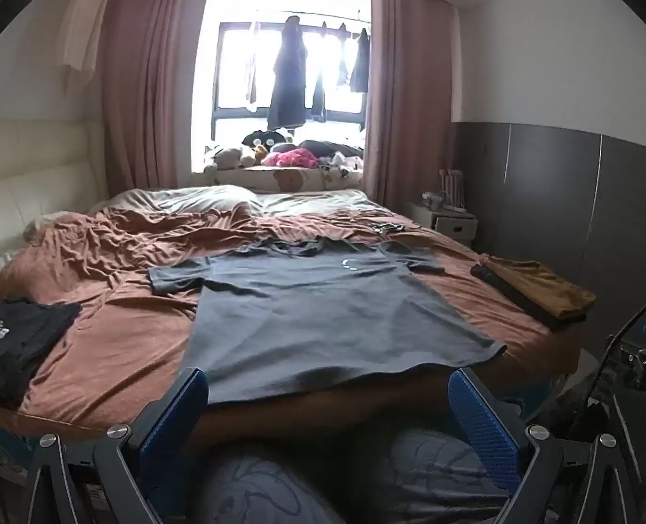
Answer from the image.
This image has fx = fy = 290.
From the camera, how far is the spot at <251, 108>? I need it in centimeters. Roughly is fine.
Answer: The camera is 222 cm from the spot at <251, 108>.
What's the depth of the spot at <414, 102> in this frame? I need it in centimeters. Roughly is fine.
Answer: Maybe 179 cm.
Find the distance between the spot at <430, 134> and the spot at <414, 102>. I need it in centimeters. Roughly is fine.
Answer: Just about 27 cm.
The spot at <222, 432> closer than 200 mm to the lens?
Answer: no
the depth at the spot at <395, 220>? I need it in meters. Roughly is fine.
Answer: 1.21 m.
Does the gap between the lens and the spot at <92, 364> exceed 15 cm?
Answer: yes
